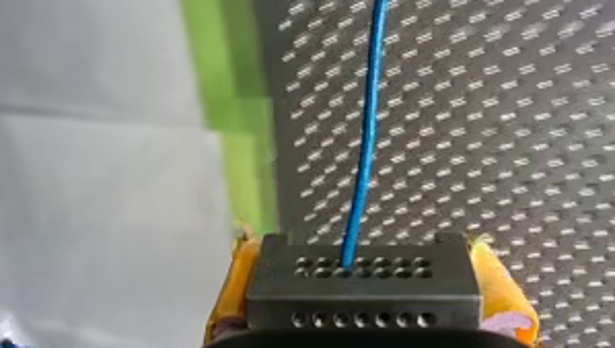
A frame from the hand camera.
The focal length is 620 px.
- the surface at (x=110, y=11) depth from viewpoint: 43.5 cm
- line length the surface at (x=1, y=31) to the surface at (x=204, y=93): 16.8 cm
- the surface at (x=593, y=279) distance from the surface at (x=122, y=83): 35.7 cm
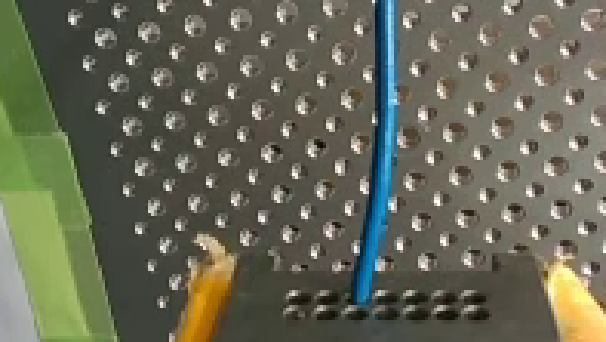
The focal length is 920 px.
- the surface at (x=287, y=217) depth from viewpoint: 41.6 cm
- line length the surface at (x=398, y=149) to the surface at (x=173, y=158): 10.0 cm
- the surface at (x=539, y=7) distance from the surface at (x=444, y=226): 10.4 cm
